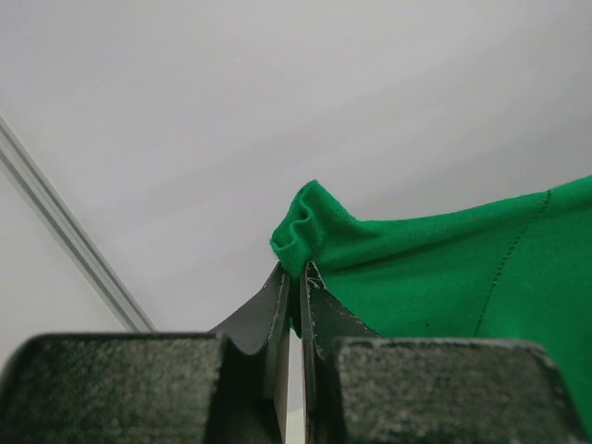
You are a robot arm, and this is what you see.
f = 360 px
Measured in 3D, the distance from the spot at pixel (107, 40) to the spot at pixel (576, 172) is 28.6 in.
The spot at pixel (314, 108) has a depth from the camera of 20.3 in.
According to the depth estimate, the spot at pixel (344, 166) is 22.0 in from the camera.
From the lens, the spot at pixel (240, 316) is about 3.5 in away.
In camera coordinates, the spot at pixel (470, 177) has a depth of 22.9 in.
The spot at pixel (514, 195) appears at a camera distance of 23.6 in.
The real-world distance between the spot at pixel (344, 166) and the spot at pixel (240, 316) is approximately 19.3 in.
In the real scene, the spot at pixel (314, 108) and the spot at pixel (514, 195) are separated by 14.4 in, point to point.
